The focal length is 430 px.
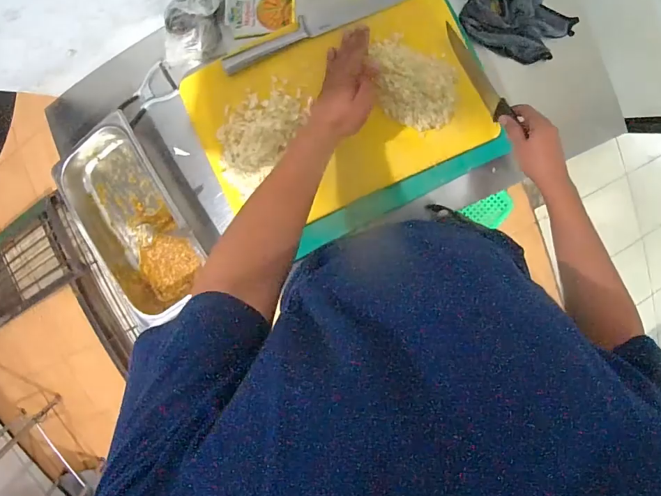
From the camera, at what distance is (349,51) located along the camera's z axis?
23.20 inches

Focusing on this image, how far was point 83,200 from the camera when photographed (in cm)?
66.2

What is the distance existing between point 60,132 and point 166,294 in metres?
0.354

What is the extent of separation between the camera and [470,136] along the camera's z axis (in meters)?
0.635

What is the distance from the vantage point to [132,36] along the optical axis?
0.578 meters

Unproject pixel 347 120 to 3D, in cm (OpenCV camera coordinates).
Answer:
(2.0, -16.9, 55.3)

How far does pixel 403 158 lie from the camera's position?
649 millimetres

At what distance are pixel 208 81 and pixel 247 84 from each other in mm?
62

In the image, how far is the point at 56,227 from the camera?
4.679 ft

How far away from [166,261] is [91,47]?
377 mm

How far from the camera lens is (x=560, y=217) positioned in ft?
1.589

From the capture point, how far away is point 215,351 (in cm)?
33.0

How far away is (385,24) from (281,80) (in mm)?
177

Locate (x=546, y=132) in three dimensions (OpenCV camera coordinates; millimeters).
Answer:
(302, -163, 534)

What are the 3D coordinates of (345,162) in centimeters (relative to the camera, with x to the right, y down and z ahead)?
(2.2, -13.1, 65.4)

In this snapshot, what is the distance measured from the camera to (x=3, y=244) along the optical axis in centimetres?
145.7
